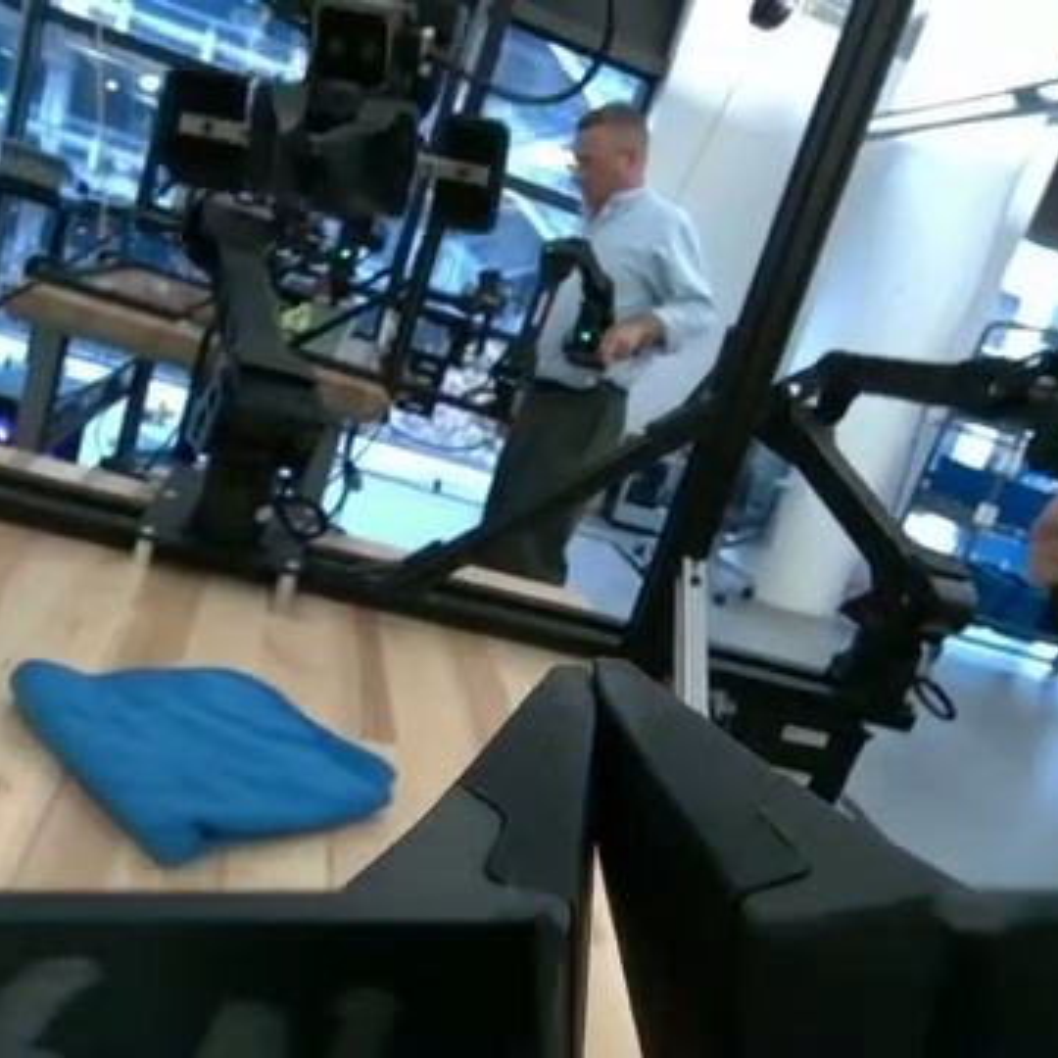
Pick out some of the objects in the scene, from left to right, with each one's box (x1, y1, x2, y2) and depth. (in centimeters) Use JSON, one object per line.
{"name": "wooden table", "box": [6, 270, 391, 438], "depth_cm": 172.9}
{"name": "blue cloth", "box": [9, 661, 394, 867], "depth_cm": 45.9}

